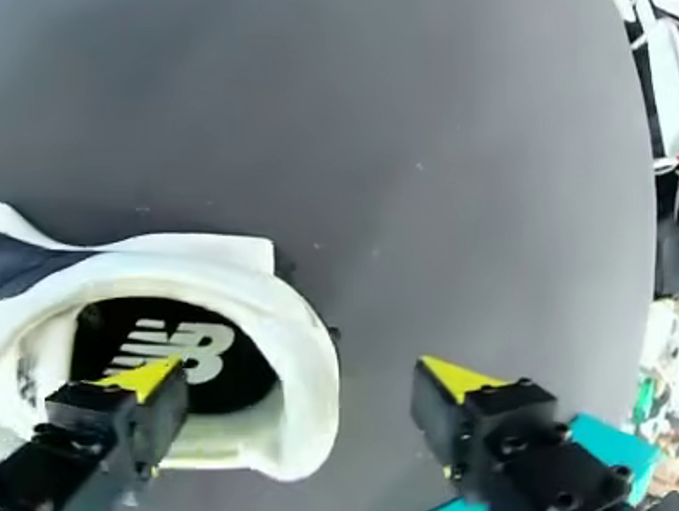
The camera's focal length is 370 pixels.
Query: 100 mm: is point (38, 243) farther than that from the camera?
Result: Yes.
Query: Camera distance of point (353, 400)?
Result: Around 232 mm.
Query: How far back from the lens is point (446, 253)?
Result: Around 244 mm.
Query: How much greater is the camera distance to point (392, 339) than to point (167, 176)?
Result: Around 64 mm.
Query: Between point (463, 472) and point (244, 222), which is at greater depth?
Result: Point (244, 222).
